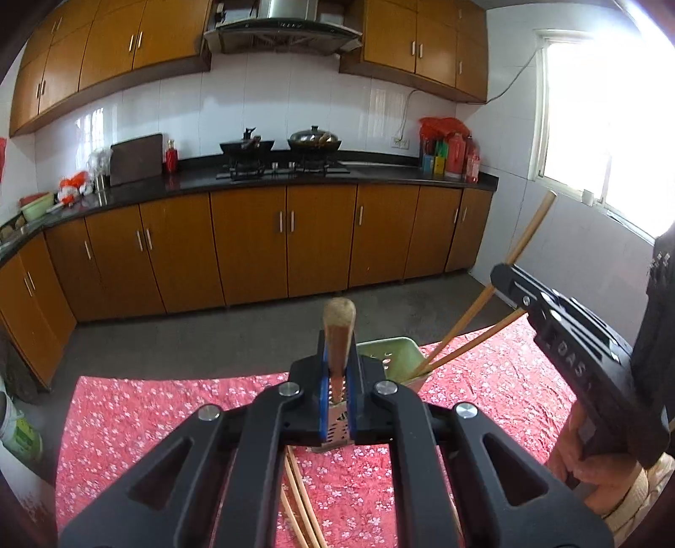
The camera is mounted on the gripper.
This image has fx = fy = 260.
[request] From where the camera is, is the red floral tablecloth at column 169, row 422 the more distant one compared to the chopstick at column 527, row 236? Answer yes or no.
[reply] Yes
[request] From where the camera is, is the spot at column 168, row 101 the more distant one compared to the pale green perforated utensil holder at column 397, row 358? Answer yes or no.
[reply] Yes
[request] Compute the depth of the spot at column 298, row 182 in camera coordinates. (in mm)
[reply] About 1217 millimetres
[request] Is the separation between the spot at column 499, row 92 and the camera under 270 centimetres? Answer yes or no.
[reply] Yes
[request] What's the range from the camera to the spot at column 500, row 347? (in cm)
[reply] About 47.7 centimetres
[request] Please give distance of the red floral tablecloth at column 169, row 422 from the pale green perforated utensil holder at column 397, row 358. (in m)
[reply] About 0.344 metres
